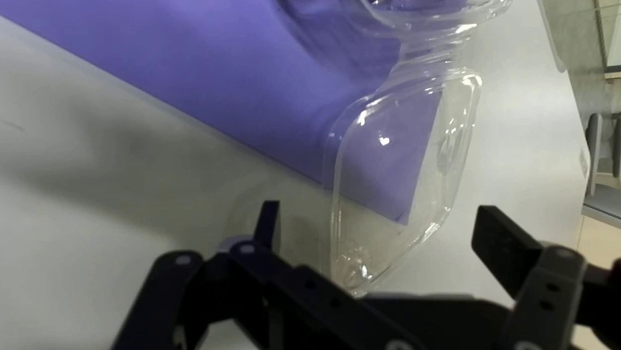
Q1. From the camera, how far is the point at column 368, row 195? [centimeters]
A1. Approximately 24.9 cm

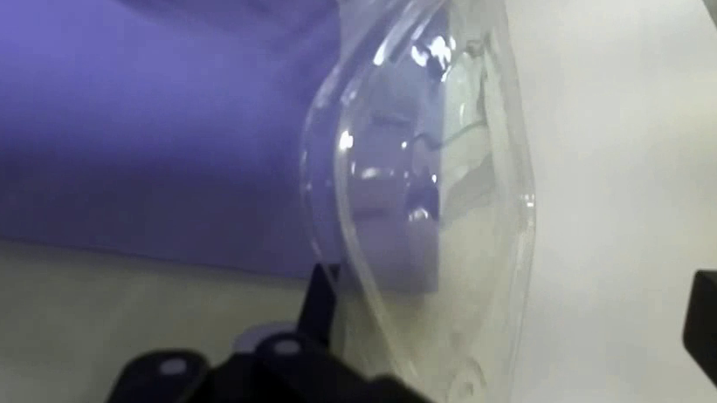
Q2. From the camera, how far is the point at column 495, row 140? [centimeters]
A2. Approximately 29.5 cm

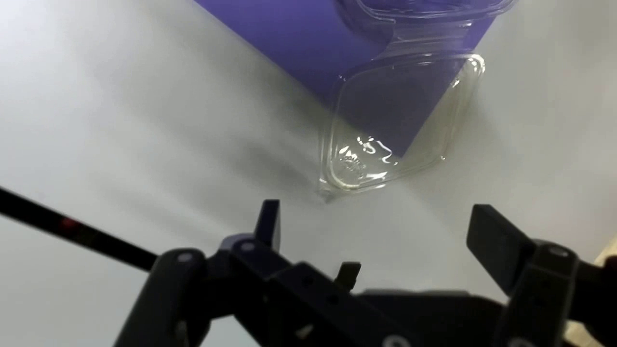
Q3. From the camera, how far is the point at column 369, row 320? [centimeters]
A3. Approximately 7.5 cm

